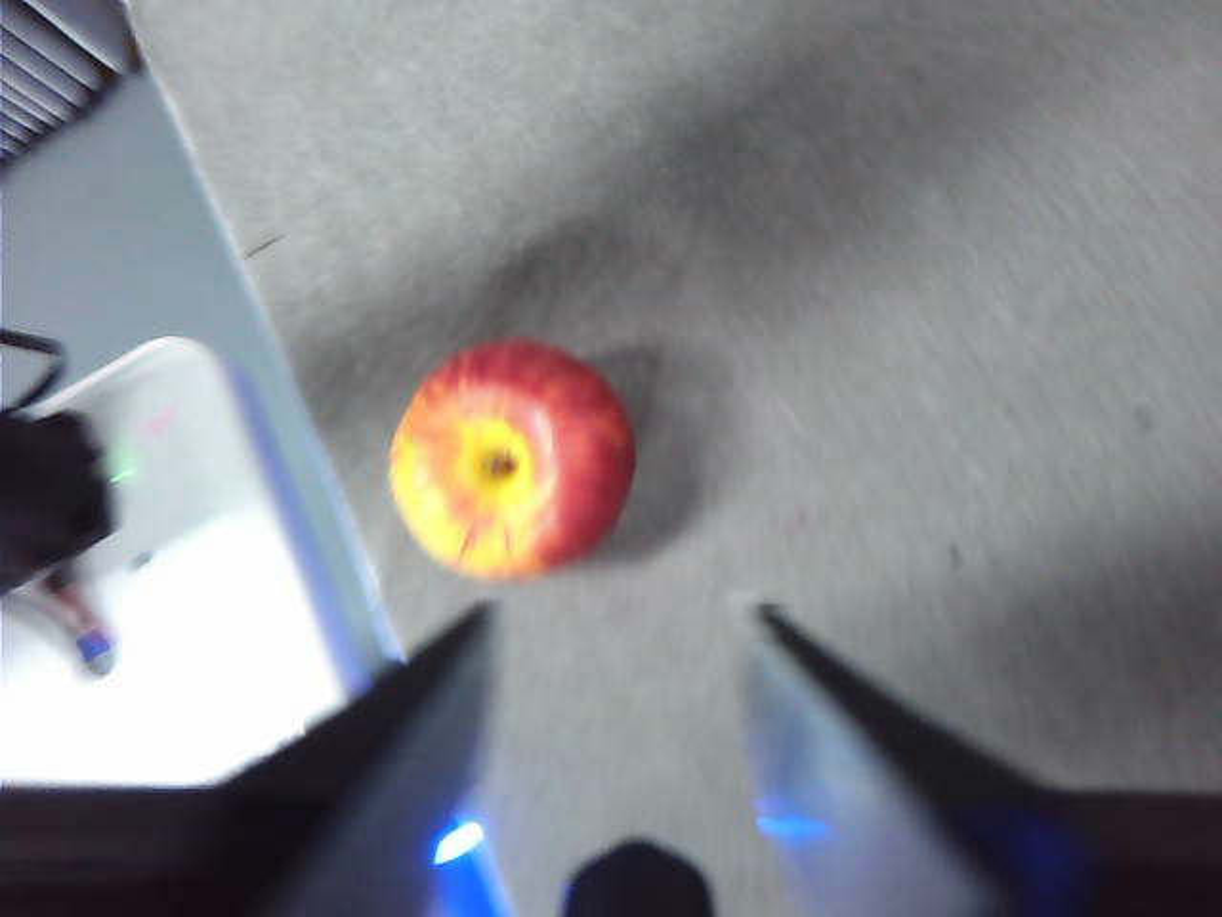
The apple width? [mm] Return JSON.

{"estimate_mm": 75}

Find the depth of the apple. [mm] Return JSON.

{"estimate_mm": 255}

